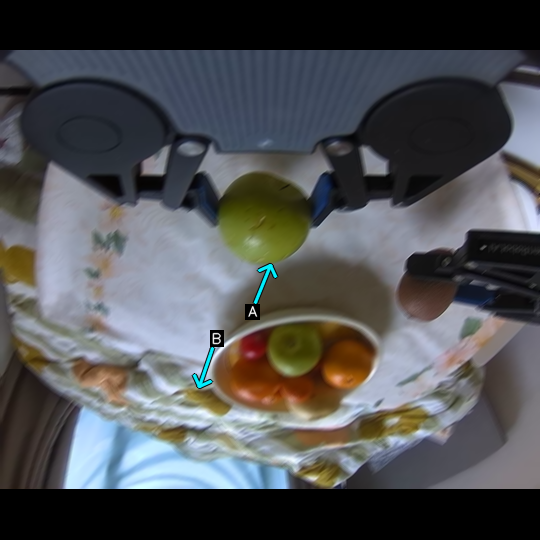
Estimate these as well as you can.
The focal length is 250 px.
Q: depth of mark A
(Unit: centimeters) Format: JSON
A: {"result_cm": 21.6}
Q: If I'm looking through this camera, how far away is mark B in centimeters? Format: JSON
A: {"result_cm": 54.6}
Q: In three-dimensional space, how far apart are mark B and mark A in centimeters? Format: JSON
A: {"result_cm": 45.4}
